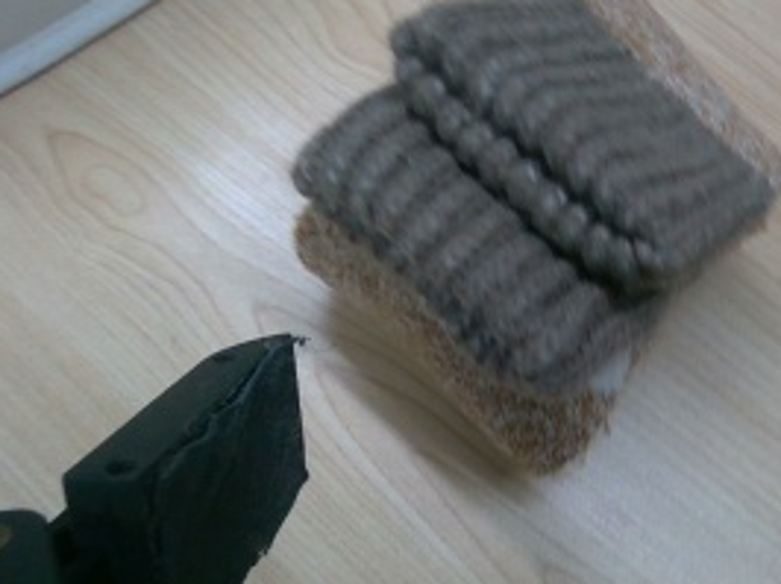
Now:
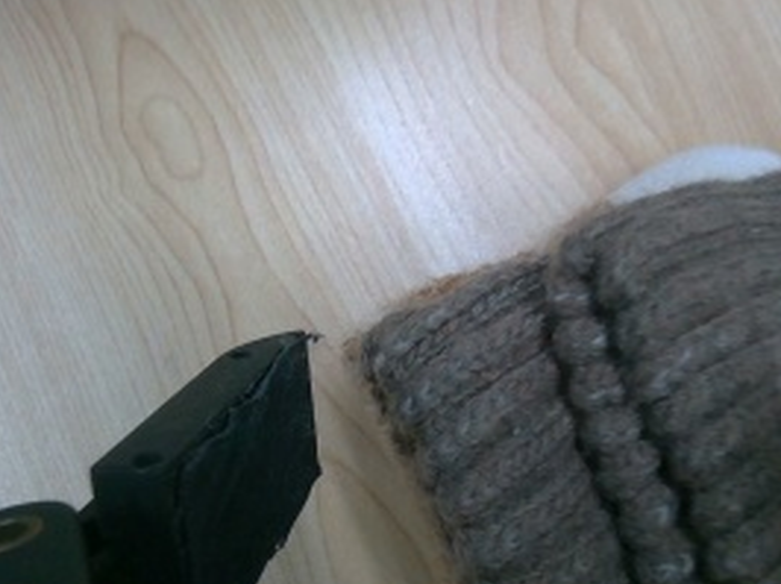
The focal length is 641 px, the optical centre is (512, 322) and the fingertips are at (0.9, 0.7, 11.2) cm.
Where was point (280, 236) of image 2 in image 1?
[224, 226]
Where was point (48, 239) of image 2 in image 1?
[43, 293]
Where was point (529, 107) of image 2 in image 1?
[374, 74]
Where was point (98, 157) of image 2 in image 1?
[61, 223]
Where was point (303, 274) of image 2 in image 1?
[251, 245]
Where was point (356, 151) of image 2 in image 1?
[259, 149]
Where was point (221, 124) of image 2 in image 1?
[148, 168]
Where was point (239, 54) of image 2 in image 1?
[143, 118]
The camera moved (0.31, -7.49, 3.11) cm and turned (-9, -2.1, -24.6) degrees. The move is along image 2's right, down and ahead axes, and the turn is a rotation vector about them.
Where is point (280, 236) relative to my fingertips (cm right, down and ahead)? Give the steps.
Same point in image 1: (224, 226)
Lens distortion: small
Corrected for the turn = (224, 226) rotated by (9, 2.1, 24.6) degrees = (327, 12)
Parallax in y = 12 - 236 = -224 px
Pixels from centre = 12 - 322 = -310 px
Depth = (focal length × move down - pixels from centre × move ahead) / parallax = (641 × (-7.49) - (-310) × 3.11) / (-224) = (-4801.09 - (-964.1)) / (-224) = -3836.99 / (-224) = 17.1 cm
Right of the camera = (x - centre x) × depth / focal length = (280 - 512) × 17.1 / 641 = -6.2 cm
Down from the camera = (y - centre y) × depth / focal length = (236 - 322) × 17.1 / 641 = -2.3 cm
Offset = (right, down, depth) - fingertips = (-6.2, -2.3, 17.1) - (0.9, 0.7, 11.2) = (-7.1, -3.0, 5.9) cm
Between the fingers? no
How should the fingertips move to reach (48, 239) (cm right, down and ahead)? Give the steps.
Same point in image 1: (43, 293)
Lens distortion: small
Corrected for the turn = (43, 293) rotated by (9, 2.1, 24.6) degrees = (135, 2)
Parallax in y = 2 - 239 = -237 px
Pixels from centre = 2 - 322 = -320 px
Depth = (focal length × move down - pixels from centre × move ahead) / parallax = (641 × (-7.49) - (-320) × 3.11) / (-237) = (-4801.09 - (-995.2)) / (-237) = -3805.89 / (-237) = 16.1 cm
Right of the camera = (x - centre x) × depth / focal length = (48 - 512) × 16.1 / 641 = -11.7 cm
Down from the camera = (y - centre y) × depth / focal length = (239 - 322) × 16.1 / 641 = -2.1 cm
Offset = (right, down, depth) - fingertips = (-11.7, -2.1, 16.1) - (0.9, 0.7, 11.2) = (-12.6, -2.8, 4.9) cm
Between the fingers? no
